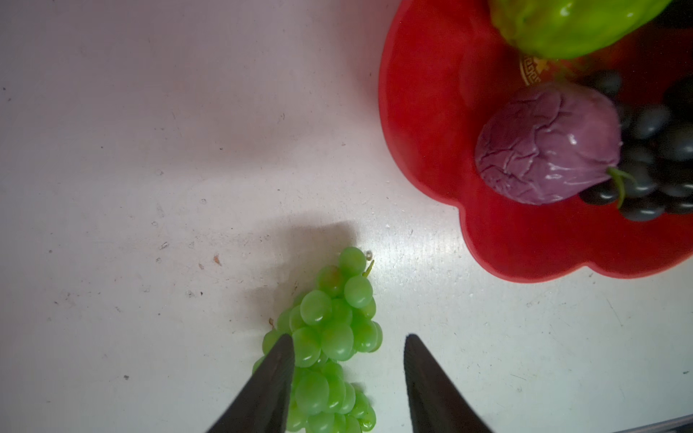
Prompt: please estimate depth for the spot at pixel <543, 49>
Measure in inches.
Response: Maybe 4.5 in.

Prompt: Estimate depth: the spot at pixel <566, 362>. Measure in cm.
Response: Depth: 23.7 cm.

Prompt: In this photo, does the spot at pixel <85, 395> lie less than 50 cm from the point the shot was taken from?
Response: Yes

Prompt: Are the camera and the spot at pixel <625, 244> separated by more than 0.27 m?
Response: No

